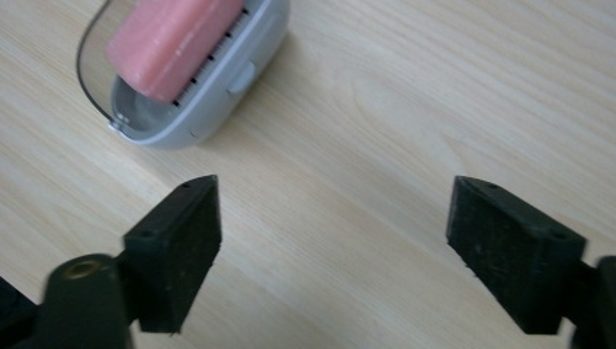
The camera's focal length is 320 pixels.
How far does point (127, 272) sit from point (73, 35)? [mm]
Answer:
It comes to 250 mm.
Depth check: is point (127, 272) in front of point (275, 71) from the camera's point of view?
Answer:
yes
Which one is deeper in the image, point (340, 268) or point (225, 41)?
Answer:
Point (340, 268) is farther.
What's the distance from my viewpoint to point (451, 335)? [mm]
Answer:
206 mm.
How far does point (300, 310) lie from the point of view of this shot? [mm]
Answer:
Estimated at 216 mm.
